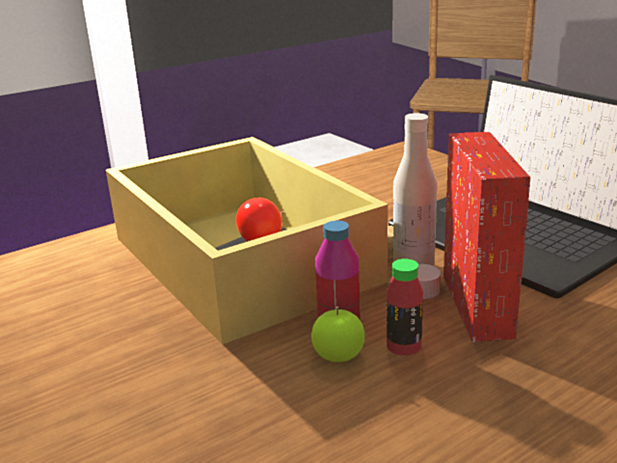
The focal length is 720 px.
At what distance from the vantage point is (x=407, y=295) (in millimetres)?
825

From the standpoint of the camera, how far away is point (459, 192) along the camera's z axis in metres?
0.897

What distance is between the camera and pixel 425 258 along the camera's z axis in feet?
3.314

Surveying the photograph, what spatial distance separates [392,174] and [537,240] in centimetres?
39.1

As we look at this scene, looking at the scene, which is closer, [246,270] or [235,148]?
[246,270]

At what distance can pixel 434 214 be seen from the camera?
3.258 feet

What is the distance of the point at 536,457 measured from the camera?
69.3 cm

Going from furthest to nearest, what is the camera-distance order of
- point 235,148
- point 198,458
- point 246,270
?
point 235,148 → point 246,270 → point 198,458

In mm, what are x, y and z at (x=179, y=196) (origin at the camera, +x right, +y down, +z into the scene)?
(-214, -59, 1212)

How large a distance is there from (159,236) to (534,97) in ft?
2.115

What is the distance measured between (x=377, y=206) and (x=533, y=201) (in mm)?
376

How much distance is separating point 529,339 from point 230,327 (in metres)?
0.368

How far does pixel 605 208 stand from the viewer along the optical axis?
110.5 cm

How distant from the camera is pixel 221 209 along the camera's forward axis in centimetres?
126.4

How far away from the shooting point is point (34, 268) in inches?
43.75

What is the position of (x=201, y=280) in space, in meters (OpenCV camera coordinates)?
(-0.133, 0.060, 0.902)

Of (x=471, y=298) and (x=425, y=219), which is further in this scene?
(x=425, y=219)
